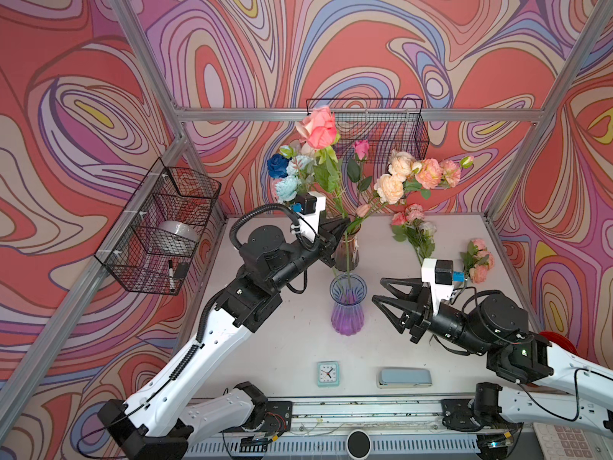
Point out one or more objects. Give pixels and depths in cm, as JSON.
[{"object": "cream carnation stem", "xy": [389, 188], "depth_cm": 71.6}, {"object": "pink tulip bud stem", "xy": [361, 211], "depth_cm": 83.2}, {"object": "purple glass vase", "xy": [348, 291], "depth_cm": 81.7}, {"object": "pink carnation stem", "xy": [431, 174], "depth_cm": 70.5}, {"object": "small teal alarm clock", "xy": [328, 372], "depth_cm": 79.6}]
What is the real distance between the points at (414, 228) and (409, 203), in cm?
12.0
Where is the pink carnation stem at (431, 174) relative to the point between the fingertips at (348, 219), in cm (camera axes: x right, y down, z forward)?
21.1, -12.1, 11.3
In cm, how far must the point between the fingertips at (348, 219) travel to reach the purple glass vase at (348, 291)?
29.6
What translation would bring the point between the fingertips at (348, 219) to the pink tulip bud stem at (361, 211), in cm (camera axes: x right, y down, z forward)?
4.2, -4.4, 24.0
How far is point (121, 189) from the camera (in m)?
0.709
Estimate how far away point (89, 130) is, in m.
0.620
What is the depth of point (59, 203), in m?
0.550
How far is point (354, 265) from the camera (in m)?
1.031
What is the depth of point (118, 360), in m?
0.690
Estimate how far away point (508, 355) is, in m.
0.440
